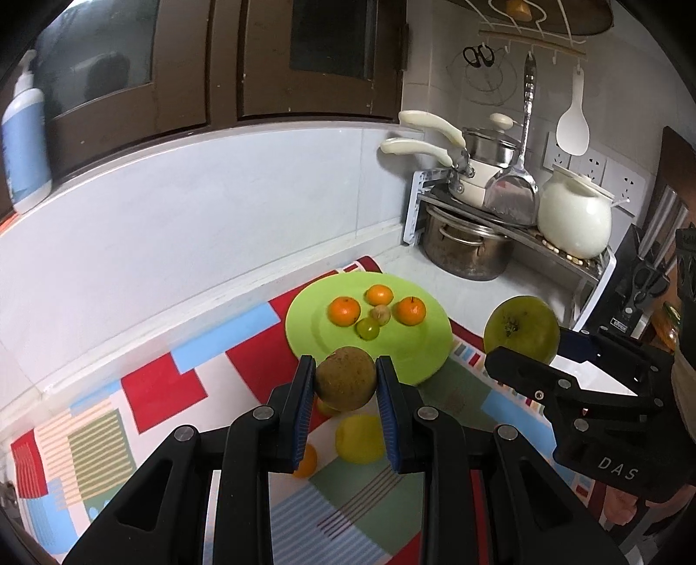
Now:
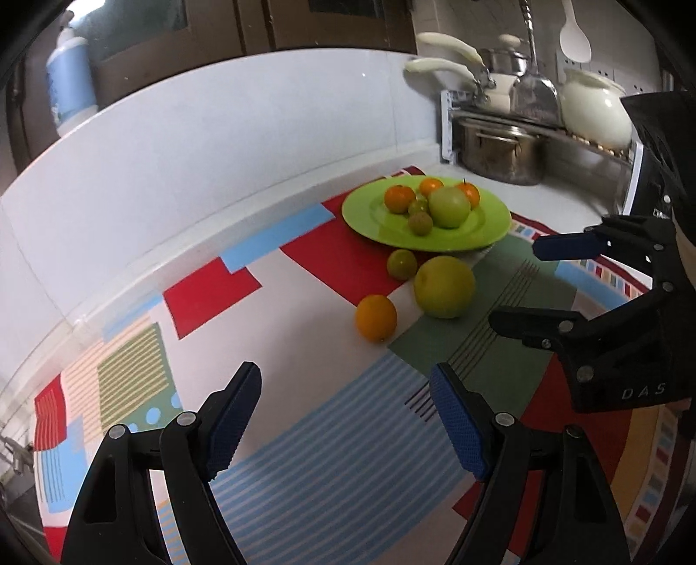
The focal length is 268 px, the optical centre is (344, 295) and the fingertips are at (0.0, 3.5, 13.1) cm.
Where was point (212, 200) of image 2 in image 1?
[168, 293]
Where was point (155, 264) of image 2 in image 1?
[114, 353]
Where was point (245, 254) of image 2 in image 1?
[194, 353]
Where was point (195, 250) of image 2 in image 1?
[149, 344]
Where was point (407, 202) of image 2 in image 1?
[351, 319]
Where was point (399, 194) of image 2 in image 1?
[344, 310]
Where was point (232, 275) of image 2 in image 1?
[181, 376]
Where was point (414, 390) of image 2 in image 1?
[325, 516]
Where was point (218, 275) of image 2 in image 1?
[169, 372]
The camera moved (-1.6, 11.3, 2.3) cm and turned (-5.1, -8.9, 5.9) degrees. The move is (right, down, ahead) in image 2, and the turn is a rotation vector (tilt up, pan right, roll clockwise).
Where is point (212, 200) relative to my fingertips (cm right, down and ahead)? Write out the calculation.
Same point in image 1: (168, 293)
Lens distortion: too large to triangulate
Depth by eye ≈ 28.3 cm
Right of the camera ≈ -16.1 cm
Down from the camera ≈ -11.6 cm
Offset = (right, down, depth) - fingertips = (-16.1, -11.6, 28.3) - (0.0, 3.5, 13.1) = (-16.1, -15.1, 15.2) cm
Is that point where the fingertips would close? no
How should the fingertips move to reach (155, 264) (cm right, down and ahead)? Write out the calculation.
Same point in image 1: (114, 353)
Lens distortion: too large to triangulate
Depth by eye ≈ 26.0 cm
Right of the camera ≈ -22.5 cm
Down from the camera ≈ -3.7 cm
Offset = (right, down, depth) - fingertips = (-22.5, -3.7, 26.0) - (0.0, 3.5, 13.1) = (-22.5, -7.2, 12.9) cm
Is that point where the fingertips would close? no
